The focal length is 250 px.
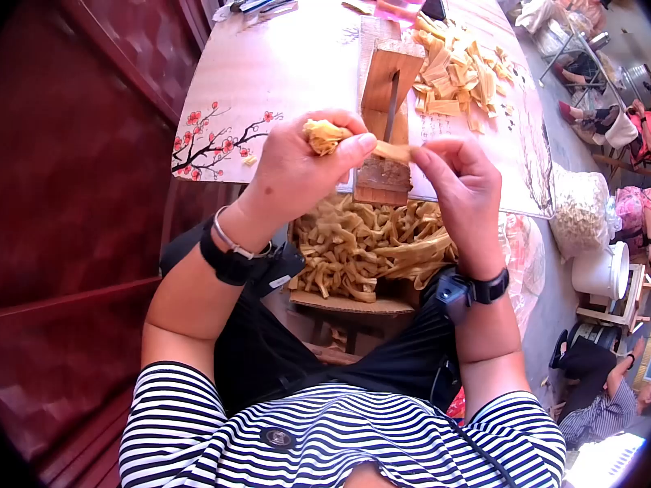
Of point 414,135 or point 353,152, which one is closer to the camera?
point 353,152

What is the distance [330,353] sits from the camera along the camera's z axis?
0.483m

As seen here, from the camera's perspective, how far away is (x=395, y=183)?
0.242m

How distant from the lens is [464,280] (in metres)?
0.245

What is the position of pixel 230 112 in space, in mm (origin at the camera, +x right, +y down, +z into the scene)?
(-119, -161, 263)

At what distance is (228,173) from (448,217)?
23.9 centimetres

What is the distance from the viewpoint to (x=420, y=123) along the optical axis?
0.277 meters

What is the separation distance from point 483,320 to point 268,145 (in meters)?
0.299

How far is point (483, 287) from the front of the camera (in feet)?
0.739

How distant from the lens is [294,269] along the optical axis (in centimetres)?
26.6

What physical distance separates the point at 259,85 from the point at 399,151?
19.8 centimetres

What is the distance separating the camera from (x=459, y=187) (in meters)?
0.196

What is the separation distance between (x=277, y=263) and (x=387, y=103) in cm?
20.6

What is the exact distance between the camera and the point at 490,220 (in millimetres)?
191

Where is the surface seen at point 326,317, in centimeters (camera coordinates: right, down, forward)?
(0.2, 23.1, 75.8)

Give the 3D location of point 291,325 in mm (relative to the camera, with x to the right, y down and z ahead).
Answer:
(-106, 260, 759)

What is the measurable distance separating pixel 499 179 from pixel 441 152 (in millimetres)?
62

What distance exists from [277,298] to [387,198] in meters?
0.583

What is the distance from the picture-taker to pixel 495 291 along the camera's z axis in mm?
221
